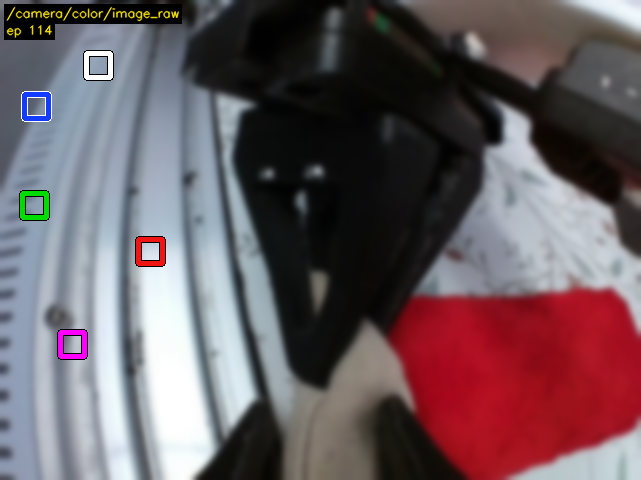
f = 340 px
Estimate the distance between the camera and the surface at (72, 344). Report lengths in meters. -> around 0.10 m
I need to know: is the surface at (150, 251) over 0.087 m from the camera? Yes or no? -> yes
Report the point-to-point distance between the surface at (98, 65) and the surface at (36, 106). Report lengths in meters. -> around 0.06 m
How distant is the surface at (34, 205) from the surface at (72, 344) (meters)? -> around 0.08 m
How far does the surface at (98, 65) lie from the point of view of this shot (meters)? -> around 0.20 m
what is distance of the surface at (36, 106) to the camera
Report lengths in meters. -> around 0.17 m
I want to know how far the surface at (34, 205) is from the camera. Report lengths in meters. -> around 0.13 m
